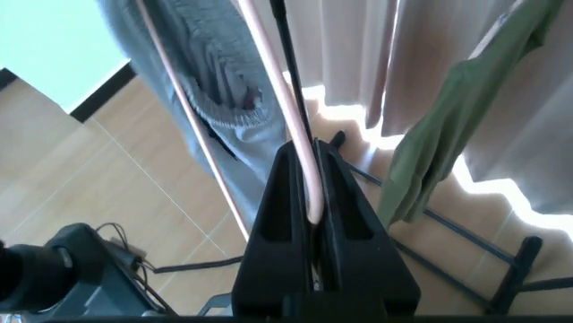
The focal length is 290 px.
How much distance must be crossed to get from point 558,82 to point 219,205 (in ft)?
3.582

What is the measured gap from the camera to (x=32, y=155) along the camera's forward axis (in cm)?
161.3

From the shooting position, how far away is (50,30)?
4.413 ft

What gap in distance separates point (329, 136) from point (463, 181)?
0.494 meters

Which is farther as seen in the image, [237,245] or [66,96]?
[66,96]

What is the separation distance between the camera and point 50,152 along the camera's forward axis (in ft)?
5.201

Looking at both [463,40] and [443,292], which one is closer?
[463,40]

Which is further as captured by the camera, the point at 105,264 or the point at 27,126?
the point at 27,126

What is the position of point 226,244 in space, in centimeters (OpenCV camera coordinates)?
(-22.3, 33.2, 114.7)

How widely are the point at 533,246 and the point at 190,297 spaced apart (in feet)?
3.819

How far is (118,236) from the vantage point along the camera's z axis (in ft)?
4.213

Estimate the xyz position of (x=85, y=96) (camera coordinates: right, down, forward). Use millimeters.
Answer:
(-1115, -357, 1630)

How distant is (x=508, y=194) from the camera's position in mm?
938

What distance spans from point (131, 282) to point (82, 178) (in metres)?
1.314

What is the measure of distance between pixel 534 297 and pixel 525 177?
0.354 meters

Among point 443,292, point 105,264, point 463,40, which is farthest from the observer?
point 443,292

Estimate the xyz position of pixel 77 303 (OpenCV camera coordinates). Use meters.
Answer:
(-0.295, 0.206, 0.412)

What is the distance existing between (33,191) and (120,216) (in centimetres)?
60.2

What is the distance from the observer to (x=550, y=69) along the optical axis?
0.553 m

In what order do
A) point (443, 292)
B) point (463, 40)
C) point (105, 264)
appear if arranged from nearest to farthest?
point (105, 264) → point (463, 40) → point (443, 292)

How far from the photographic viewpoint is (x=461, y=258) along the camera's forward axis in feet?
3.020

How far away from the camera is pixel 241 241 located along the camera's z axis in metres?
1.142

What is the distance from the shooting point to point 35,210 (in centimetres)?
145.8
